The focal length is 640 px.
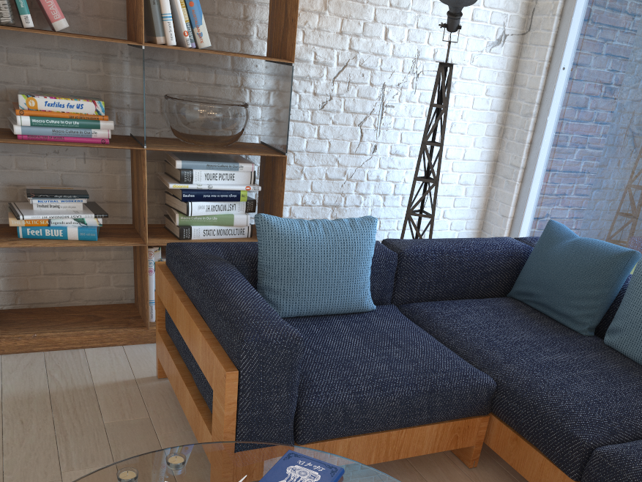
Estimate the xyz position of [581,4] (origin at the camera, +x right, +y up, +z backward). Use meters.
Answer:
(1.41, 1.25, -3.75)

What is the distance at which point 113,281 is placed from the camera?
3.43 m

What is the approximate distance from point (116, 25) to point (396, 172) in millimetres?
1676

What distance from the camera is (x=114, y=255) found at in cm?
339

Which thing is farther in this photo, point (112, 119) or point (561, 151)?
point (561, 151)

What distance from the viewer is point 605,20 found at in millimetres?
3616

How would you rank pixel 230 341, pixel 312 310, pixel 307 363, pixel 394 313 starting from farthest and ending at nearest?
pixel 394 313, pixel 312 310, pixel 307 363, pixel 230 341

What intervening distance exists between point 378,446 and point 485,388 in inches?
17.7

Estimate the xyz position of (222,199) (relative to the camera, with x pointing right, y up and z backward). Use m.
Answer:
(-0.47, 0.19, -3.17)

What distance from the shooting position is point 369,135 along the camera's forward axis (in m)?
3.81

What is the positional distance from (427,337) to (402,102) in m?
1.72

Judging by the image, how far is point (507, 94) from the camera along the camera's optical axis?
411cm

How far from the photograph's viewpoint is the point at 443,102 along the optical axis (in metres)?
3.50

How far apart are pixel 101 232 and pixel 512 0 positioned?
2623mm

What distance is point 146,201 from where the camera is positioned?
2.97m

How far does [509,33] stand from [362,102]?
1.00 m

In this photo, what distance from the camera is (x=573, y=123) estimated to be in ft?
12.4

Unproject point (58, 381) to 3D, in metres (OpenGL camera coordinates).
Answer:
(-1.13, -0.60, -2.70)

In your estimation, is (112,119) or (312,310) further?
(112,119)

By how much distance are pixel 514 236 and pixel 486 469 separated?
2.04 metres

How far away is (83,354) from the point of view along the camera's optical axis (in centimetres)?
297

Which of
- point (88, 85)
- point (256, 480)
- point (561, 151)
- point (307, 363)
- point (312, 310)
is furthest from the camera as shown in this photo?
point (561, 151)

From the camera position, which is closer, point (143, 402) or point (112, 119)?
point (143, 402)
